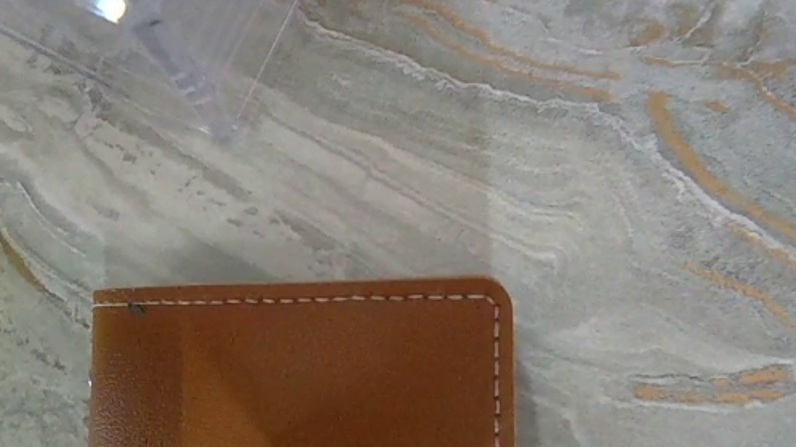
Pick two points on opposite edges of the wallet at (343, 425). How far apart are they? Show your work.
True size ≈ 7.5 cm
Opposite edges: (90, 425), (514, 425)
Apparent size = 514 - 90 = 424 px
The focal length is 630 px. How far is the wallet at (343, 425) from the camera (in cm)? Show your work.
Depth = focal length × true size / apparent size = 630 × 7.5 / 424 = 11.1 cm
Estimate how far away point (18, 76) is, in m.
0.139
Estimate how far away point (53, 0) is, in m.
0.138
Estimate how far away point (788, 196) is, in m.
0.100
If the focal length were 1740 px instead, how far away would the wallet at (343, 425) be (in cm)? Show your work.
Depth = focal length × true size / apparent size = 1740 × 7.5 / 424 = 30.8 cm
